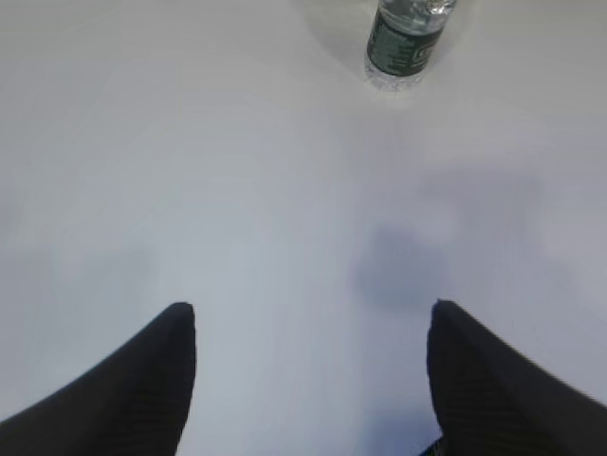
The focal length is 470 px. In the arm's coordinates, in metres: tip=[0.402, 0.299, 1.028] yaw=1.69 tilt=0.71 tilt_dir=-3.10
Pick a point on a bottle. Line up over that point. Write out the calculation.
Bottle: pixel (408, 26)
Spot straight below the gripper: (282, 365)
Error right in the image ≈ 0.090 m
Error up in the image ≈ 0.255 m
Image right, in the arm's axes = (cos(yaw), sin(yaw)) = (cos(1.69), sin(1.69)) = (-0.119, 0.993)
Image up, in the arm's axes = (-sin(yaw), cos(yaw)) = (-0.993, -0.119)
Move = error right · image right + error up · image up = 0.090 · (-0.119, 0.993) + 0.255 · (-0.993, -0.119) = (-0.264, 0.059) m
Goal = tip + move = (0.402, 0.299) + (-0.264, 0.059) = (0.138, 0.358) m
Length of the move = √((-0.264)² + 0.059²) = 0.271 m
Lined up to begin with (within 0.02 m)? 0.271 ≥ 0.02, so no
